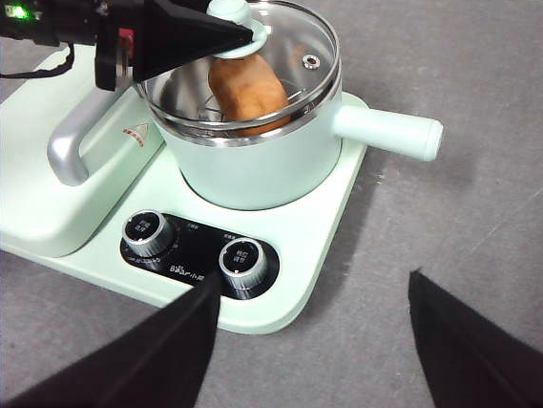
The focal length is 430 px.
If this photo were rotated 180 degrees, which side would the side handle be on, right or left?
Left
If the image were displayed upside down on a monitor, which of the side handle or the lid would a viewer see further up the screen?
The side handle
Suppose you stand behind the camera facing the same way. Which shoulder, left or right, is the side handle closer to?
Right
